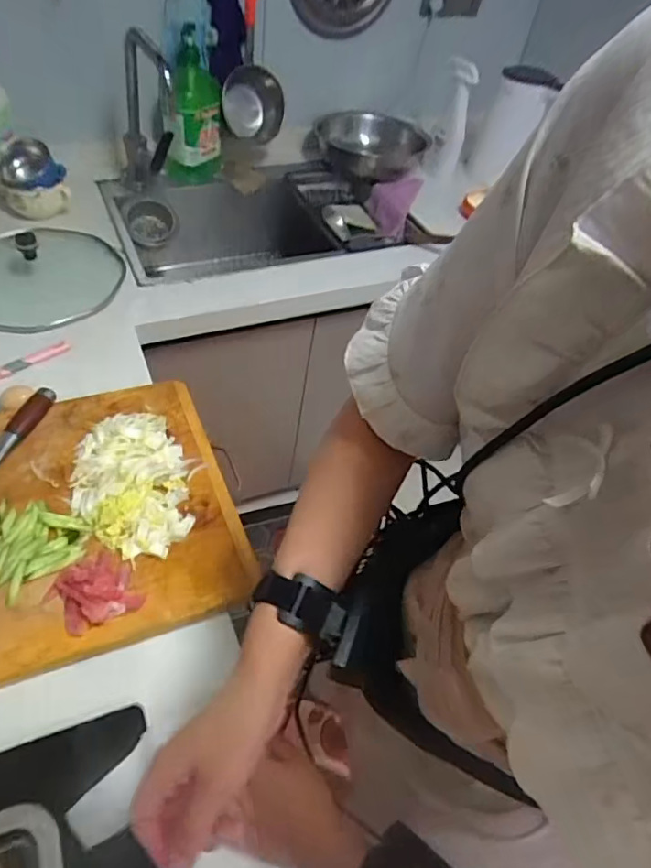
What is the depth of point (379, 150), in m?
1.271
